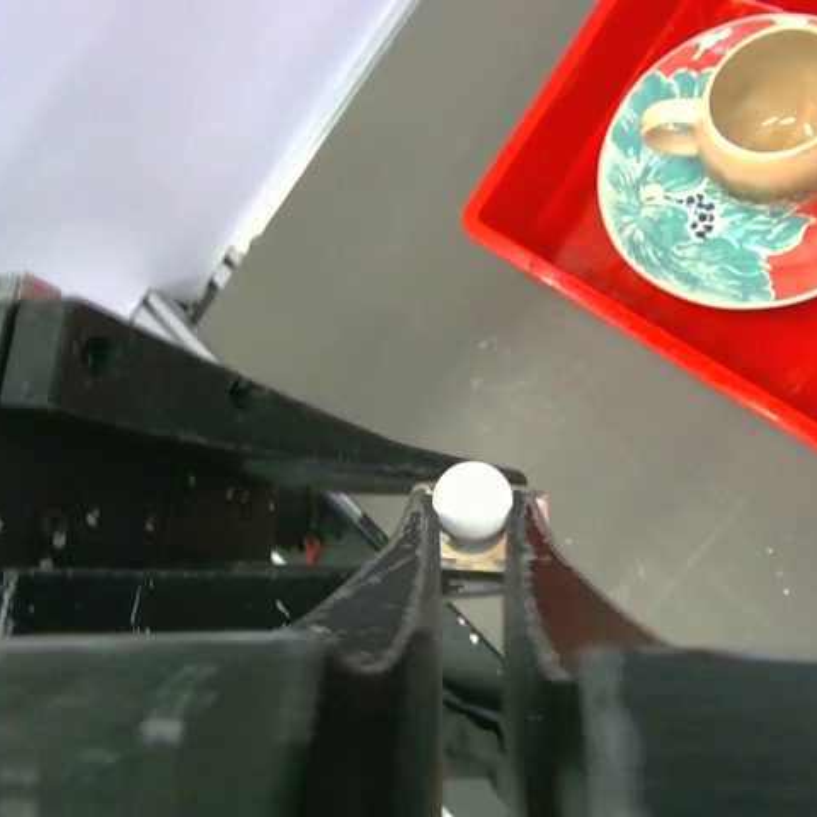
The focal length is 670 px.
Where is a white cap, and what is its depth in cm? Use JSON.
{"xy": [472, 492], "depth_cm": 12.9}
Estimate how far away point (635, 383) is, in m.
0.51
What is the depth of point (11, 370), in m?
0.12
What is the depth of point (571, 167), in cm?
53.7
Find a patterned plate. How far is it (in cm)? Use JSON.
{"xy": [710, 247], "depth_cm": 48.1}
